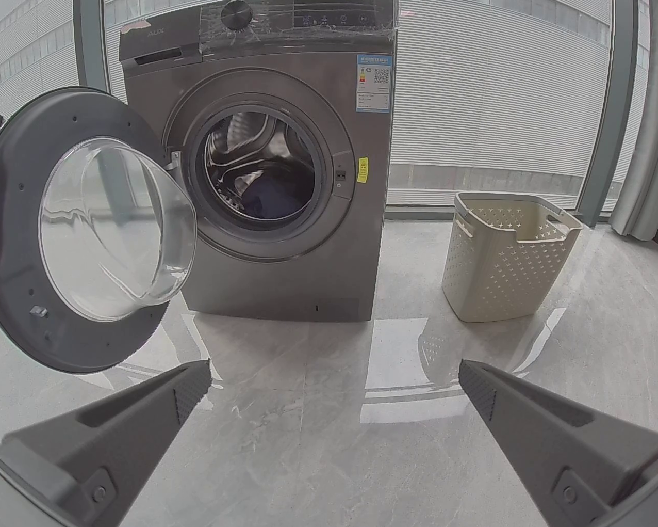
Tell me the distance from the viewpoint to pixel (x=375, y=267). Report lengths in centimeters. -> 68.0 centimeters
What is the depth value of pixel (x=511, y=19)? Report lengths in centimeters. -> 76.1 centimeters
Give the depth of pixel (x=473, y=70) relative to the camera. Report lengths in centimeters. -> 93.9 centimeters
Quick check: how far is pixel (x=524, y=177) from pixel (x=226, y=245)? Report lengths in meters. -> 1.602 meters
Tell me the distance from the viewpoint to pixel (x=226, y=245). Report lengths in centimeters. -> 66.2 centimeters
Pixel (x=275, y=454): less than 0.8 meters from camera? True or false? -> True
